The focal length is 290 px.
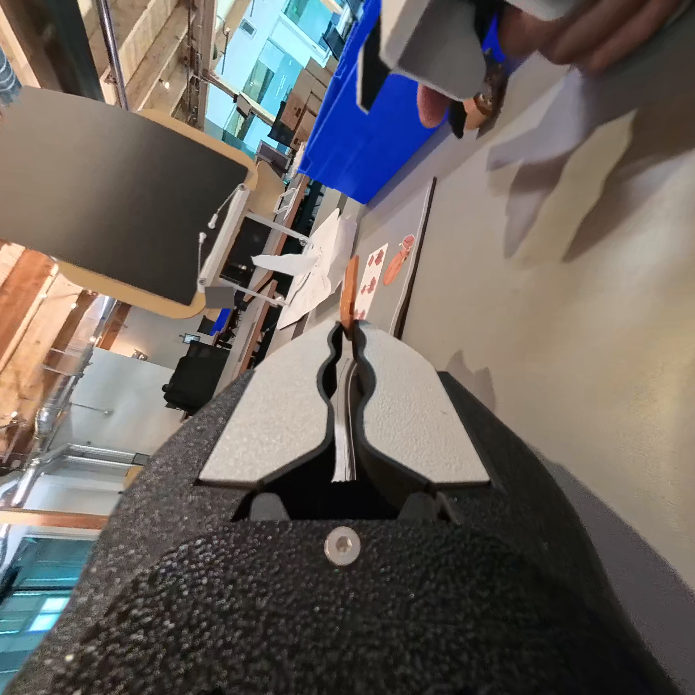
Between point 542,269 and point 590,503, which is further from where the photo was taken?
point 542,269

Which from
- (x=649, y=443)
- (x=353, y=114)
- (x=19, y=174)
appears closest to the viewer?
(x=649, y=443)

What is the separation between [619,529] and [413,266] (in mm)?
204

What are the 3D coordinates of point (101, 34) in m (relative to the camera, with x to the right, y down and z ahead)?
(-2.936, -3.739, 3.480)

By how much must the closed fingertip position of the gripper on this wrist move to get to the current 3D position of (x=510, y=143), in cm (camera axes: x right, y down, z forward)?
(11.6, -13.3, 6.3)

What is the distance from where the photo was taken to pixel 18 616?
4.664 m

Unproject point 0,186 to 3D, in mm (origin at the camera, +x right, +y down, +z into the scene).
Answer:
(-583, -269, 489)

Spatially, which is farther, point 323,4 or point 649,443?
point 323,4

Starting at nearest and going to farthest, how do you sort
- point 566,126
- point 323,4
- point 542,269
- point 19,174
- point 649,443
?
1. point 649,443
2. point 542,269
3. point 566,126
4. point 19,174
5. point 323,4

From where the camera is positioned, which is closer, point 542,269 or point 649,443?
point 649,443

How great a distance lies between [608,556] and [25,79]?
4.231 meters

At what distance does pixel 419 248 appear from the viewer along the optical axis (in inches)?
10.09

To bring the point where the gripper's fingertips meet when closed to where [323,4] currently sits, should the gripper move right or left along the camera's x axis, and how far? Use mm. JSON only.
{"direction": "left", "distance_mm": 410}

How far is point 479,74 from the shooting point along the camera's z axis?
0.152 meters

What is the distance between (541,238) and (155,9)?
7188 millimetres

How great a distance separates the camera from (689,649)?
0.249ft

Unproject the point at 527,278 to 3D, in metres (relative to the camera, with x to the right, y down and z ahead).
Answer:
(0.096, -0.037, 0.156)

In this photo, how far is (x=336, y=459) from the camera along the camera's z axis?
208 mm

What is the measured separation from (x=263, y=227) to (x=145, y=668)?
2755 millimetres

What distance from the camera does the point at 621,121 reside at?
5.65 inches

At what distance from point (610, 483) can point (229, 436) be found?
125mm

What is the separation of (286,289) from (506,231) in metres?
2.011

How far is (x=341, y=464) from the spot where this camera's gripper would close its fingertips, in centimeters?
11.1

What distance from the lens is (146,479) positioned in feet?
0.206

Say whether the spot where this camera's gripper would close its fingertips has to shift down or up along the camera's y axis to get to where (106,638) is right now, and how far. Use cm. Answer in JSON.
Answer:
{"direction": "down", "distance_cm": 5.0}

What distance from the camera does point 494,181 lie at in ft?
0.675

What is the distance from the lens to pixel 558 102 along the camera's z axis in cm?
18.2
